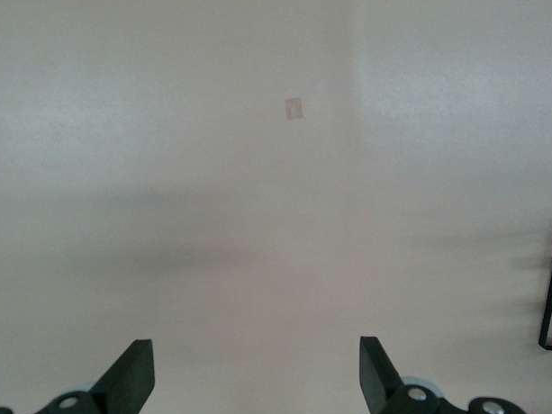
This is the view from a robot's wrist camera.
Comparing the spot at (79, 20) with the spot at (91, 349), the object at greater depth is the spot at (91, 349).
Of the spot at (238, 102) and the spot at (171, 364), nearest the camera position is the spot at (238, 102).
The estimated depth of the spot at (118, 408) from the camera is 118 millimetres.
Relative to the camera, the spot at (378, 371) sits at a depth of 118 millimetres.
